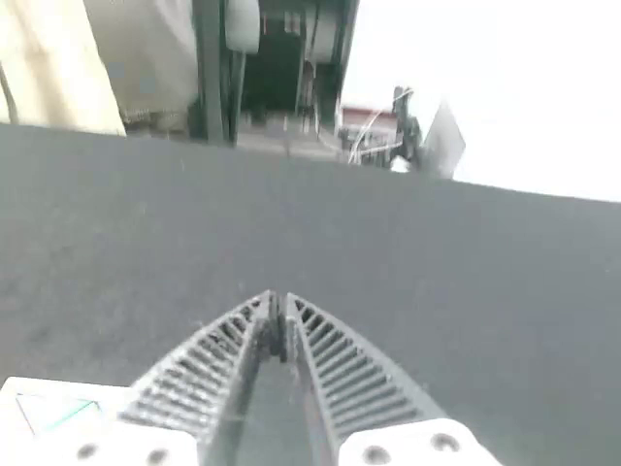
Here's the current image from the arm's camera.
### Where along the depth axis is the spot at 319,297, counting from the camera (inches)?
14.0

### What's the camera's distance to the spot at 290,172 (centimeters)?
44.3

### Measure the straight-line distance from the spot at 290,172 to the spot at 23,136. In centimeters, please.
26.7

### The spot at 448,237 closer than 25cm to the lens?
No

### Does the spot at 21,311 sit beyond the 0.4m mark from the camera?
No

